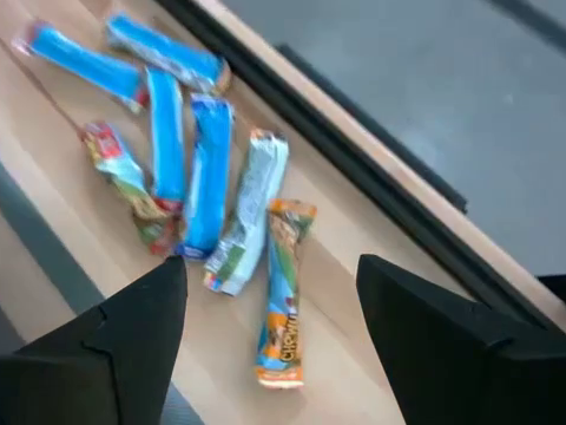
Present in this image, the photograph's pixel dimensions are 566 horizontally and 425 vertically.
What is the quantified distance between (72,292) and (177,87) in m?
0.191

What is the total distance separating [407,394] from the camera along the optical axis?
0.280 feet

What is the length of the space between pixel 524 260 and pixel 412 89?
0.606m

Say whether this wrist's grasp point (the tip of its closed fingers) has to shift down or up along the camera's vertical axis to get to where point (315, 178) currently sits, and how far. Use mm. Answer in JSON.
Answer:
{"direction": "up", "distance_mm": 45}

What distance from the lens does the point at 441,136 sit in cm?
123.9

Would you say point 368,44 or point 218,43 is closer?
point 218,43

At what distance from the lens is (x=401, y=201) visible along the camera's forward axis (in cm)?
30.0

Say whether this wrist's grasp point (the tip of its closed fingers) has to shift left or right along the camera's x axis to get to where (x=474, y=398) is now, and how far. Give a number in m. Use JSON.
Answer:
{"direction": "right", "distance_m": 0.032}

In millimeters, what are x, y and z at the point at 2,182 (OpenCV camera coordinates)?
(-248, -27, 315)

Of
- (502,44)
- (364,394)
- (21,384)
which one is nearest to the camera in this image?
(21,384)

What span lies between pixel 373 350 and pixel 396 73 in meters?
1.186

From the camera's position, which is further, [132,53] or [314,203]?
[132,53]

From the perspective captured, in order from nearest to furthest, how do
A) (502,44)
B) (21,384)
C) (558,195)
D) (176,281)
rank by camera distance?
1. (21,384)
2. (176,281)
3. (558,195)
4. (502,44)

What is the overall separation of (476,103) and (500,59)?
0.180 metres

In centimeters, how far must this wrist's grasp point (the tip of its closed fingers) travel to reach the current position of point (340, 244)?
20.2

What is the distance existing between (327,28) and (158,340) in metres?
1.432

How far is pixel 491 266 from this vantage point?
290 mm

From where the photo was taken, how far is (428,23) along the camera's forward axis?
1342mm

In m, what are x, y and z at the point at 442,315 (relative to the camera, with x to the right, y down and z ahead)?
(0.029, 0.019, 0.074)

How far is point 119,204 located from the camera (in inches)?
12.27

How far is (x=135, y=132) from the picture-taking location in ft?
1.069

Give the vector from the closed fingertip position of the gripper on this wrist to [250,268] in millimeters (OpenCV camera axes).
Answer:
(-24, 23, 173)

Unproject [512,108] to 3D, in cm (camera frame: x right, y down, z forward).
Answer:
(70.8, -32.5, 126.4)

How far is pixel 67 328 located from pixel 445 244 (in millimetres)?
279

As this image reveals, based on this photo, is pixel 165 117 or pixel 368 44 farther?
pixel 368 44

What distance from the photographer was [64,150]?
32.3 centimetres

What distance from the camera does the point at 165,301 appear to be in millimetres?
79
